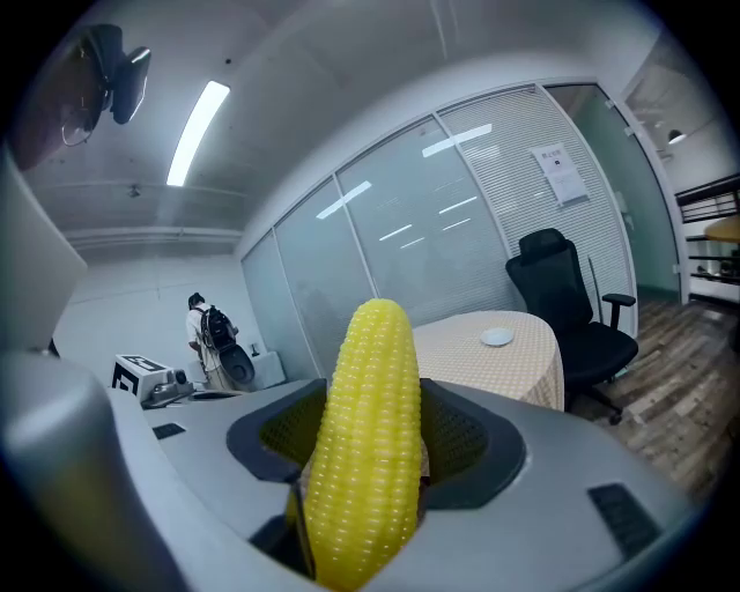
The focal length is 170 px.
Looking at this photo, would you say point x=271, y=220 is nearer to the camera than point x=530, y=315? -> No
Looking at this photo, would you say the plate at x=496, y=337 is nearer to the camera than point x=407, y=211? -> Yes
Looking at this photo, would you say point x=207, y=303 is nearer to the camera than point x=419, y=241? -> No
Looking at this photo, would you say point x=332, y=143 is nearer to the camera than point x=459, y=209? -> No
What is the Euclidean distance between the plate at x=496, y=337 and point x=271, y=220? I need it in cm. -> About 255 cm
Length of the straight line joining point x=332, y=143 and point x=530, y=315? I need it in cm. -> About 218 cm
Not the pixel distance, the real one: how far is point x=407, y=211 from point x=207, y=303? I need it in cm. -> About 289 cm
